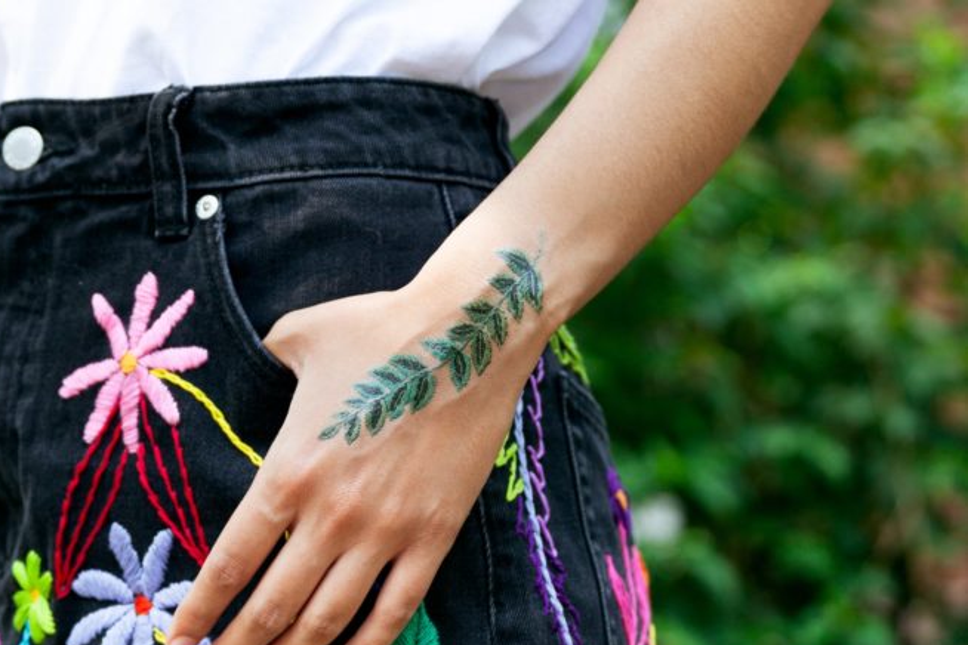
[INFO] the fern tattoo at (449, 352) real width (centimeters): 2.1
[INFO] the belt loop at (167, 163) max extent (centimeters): 5.7
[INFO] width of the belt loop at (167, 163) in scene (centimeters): 1.3
